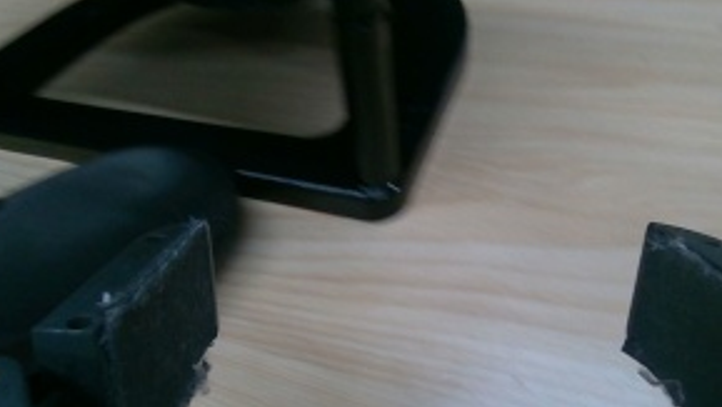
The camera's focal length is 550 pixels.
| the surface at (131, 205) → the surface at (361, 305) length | 3 inches. |
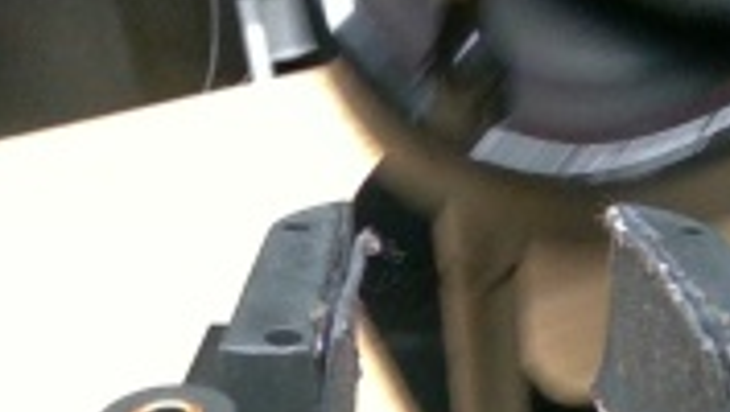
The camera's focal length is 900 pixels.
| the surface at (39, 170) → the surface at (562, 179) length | 14 inches. |
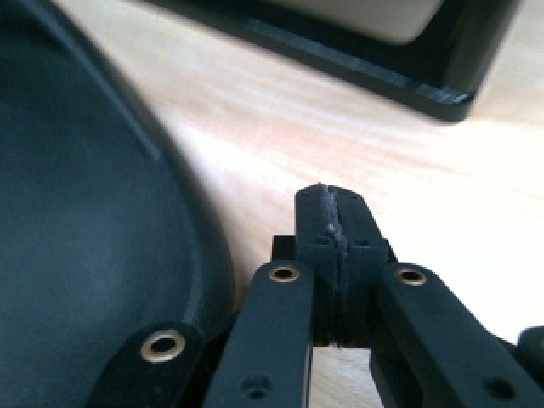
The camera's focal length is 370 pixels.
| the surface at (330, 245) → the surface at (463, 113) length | 5 inches. |
